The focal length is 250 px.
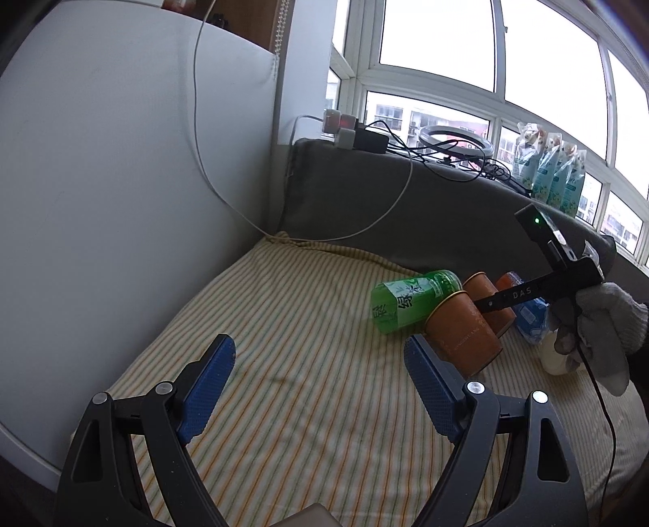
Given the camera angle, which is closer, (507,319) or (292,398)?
(292,398)

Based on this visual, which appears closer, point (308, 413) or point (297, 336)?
point (308, 413)

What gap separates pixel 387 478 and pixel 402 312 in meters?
0.176

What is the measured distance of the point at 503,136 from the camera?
87.0cm

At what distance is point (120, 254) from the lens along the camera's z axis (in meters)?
0.211

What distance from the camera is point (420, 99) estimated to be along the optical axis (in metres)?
0.920

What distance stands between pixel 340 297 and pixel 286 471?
24.1cm

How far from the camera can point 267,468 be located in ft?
0.456

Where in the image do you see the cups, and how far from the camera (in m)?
(463, 333), 0.230 m

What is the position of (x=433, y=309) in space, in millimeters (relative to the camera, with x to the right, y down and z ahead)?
(139, 48, 280)

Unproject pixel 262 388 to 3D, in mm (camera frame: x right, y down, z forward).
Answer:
(-53, 109, 206)

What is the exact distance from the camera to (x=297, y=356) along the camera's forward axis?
0.809 feet

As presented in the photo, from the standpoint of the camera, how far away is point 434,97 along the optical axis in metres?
0.871

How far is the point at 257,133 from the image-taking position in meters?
0.415

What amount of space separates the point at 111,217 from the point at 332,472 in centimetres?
31.1

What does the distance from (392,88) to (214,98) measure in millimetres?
1012

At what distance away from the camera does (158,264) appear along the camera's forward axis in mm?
277

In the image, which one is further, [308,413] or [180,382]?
[308,413]
